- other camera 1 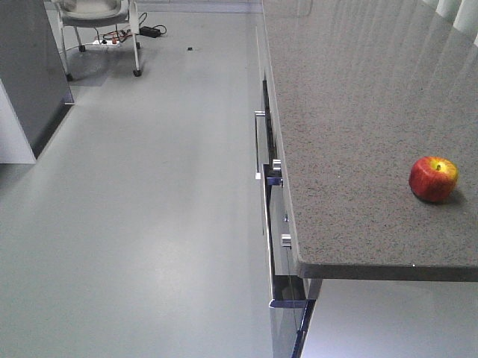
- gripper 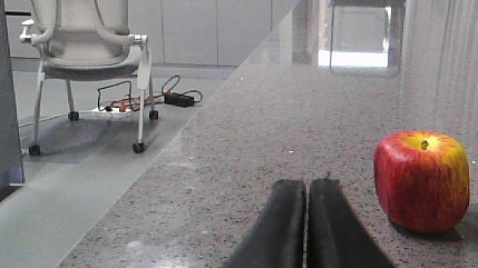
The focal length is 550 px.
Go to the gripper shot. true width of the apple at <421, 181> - 6.6 centimeters.
